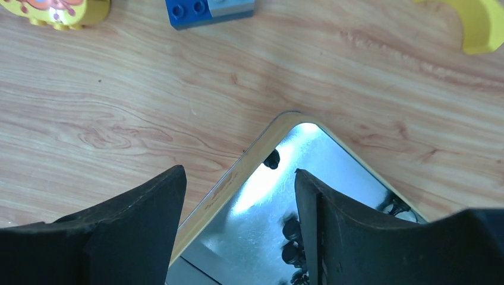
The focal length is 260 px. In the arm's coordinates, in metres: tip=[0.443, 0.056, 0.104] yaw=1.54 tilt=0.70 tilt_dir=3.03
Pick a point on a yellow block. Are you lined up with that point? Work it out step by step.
Yellow block: at (69, 14)
Where the gripper would land if lowered straight down: (238, 144)
Error right in the picture ≈ -0.115 m
Error up in the picture ≈ 0.101 m
Picture right, in the arm's axes = (cos(yaw), sin(yaw)) = (cos(1.54), sin(1.54)) = (0.031, 1.000)
Picture up, in the arm's axes = (-sin(yaw), cos(yaw)) = (-1.000, 0.031)
Move = error right × picture right + error up × picture up = -0.115 × (0.031, 1.000) + 0.101 × (-1.000, 0.031) = (-0.105, -0.112) m
Goal = tip + move = (0.443, 0.056) + (-0.105, -0.112) = (0.338, -0.056) m
Length of the move = √((-0.105)² + (-0.112)²) = 0.154 m
Lined up (within 0.02 m)? 0.154 ≥ 0.02, so no
